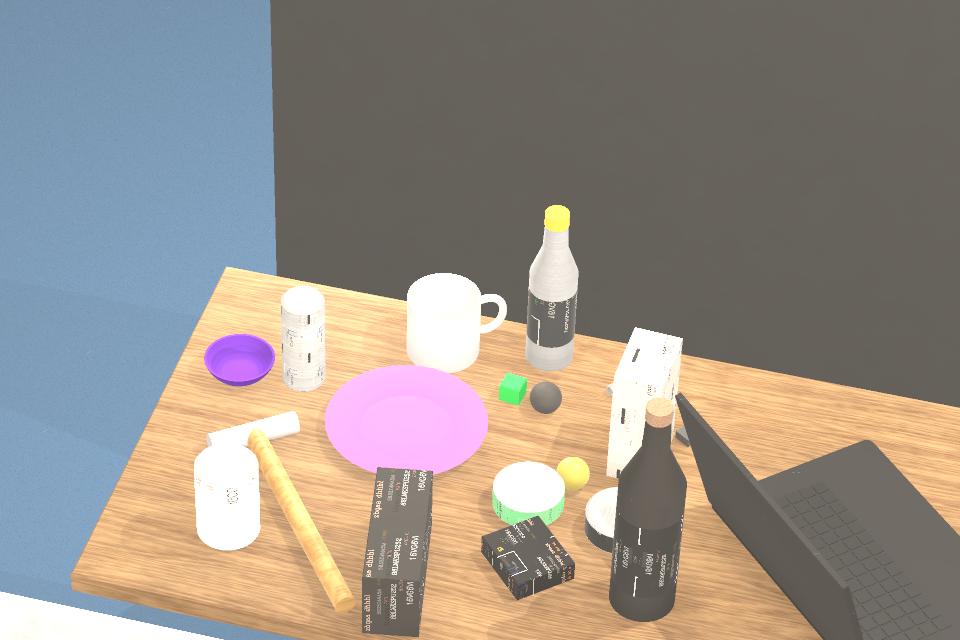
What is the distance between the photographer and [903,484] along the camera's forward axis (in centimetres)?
350.5

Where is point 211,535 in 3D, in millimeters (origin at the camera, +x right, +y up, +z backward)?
(-311, -249, -3392)

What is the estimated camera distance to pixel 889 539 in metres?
3.436

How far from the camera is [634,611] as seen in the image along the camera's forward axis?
333.3cm

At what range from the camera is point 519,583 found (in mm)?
3345

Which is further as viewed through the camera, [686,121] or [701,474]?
[686,121]

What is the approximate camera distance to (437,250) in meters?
3.999

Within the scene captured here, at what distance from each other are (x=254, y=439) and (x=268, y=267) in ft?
4.508

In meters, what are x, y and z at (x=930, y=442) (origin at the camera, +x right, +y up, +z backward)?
(0.550, -0.150, -3.579)

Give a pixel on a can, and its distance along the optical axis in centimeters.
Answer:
(227,496), 334.5 centimeters

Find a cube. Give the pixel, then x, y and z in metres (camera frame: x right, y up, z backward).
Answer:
(513, 389), at (0.041, -0.085, -3.591)

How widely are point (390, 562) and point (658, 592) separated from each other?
307mm

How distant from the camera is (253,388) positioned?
3617mm

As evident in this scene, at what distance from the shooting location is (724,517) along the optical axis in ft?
11.322

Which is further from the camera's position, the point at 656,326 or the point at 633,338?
the point at 656,326

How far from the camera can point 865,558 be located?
3.411 m

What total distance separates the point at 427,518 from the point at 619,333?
2.485ft

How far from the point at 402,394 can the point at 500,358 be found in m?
0.143
